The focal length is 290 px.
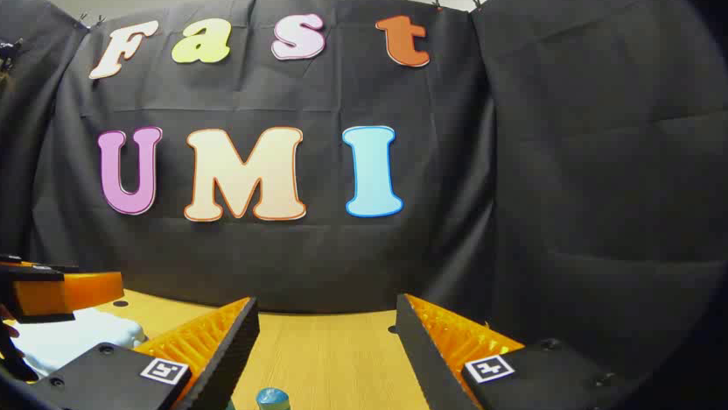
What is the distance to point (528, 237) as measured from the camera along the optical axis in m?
0.785

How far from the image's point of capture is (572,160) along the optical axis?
647mm

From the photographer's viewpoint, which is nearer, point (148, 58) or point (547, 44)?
point (547, 44)

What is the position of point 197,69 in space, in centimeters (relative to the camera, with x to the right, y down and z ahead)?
(-66.9, -61.5, 87.3)

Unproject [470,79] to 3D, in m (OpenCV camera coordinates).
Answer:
(0.475, -0.590, 1.038)

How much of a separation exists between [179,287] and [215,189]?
1.377 ft

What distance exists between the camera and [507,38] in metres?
0.891

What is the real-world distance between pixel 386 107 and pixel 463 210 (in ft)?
1.656

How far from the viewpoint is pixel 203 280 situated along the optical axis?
2.605 ft

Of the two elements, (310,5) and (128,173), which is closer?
(128,173)

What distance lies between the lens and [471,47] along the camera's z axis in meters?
1.102

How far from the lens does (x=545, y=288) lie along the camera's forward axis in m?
0.683

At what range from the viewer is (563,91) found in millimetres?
663

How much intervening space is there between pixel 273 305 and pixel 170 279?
38.0 cm

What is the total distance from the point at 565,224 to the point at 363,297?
0.666 m

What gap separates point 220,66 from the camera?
35.26 inches

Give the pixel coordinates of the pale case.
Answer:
(77, 345)

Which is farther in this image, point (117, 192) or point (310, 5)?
point (310, 5)
